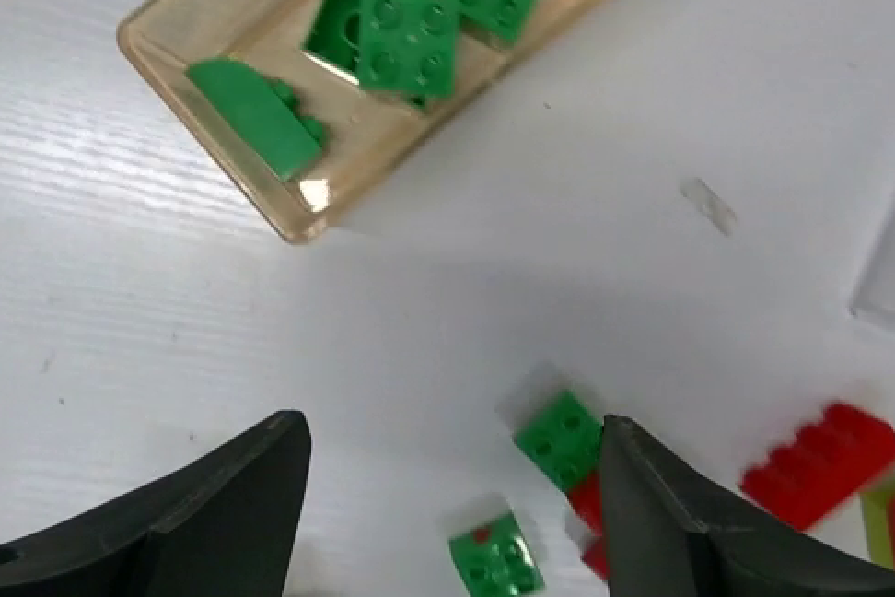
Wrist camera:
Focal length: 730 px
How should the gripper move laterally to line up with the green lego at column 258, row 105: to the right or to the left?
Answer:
left
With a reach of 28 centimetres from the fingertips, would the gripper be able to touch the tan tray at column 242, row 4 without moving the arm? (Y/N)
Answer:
Y
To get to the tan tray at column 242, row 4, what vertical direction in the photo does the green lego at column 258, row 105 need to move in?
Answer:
up
